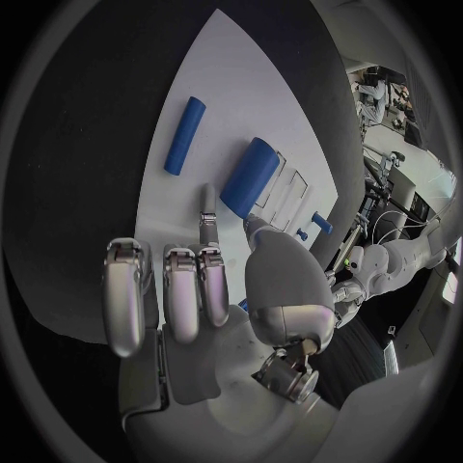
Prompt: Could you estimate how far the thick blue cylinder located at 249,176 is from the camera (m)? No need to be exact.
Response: approximately 0.11m

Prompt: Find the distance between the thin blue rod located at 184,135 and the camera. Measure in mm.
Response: approximately 84mm

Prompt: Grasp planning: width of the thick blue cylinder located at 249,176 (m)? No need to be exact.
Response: approximately 0.03m

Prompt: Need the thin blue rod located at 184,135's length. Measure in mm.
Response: approximately 51mm

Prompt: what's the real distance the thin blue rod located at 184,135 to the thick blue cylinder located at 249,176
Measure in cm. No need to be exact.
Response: approximately 6cm

